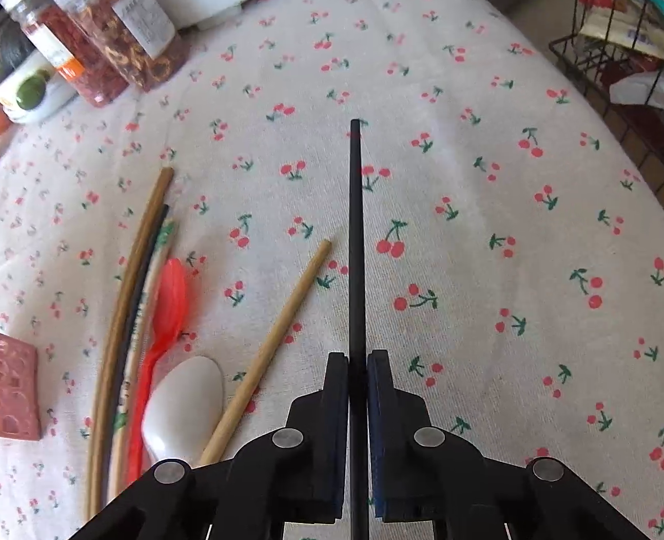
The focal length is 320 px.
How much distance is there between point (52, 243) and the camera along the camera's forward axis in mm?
231

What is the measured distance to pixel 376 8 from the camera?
0.743ft

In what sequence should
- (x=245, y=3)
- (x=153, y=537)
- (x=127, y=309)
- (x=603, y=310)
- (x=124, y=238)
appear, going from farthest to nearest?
1. (x=245, y=3)
2. (x=124, y=238)
3. (x=127, y=309)
4. (x=603, y=310)
5. (x=153, y=537)

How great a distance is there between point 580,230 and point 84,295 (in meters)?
0.277

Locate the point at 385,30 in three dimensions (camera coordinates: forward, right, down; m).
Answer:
(0.216, 0.033, -0.159)

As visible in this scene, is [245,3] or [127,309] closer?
[127,309]

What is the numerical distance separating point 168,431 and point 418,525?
11.1 cm

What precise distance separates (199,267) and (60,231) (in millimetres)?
147

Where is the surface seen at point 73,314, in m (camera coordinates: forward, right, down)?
(0.203, -0.168, 0.029)

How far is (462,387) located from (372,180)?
103mm

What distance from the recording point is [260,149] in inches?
8.04

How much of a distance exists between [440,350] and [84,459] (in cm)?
20.6

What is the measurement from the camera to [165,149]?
8.91 inches

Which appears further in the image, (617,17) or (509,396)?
(617,17)

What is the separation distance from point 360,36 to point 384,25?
18mm

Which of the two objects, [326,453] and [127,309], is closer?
[326,453]

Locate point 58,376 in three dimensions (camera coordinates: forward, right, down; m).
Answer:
(0.191, -0.177, 0.069)

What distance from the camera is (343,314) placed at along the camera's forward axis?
0.527 ft

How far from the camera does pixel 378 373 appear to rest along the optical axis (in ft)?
0.344

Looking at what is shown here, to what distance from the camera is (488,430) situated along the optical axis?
0.418ft

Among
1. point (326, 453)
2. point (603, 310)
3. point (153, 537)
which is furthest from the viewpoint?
point (603, 310)

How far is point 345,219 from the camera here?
0.576 ft

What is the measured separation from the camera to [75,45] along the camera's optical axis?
0.210m
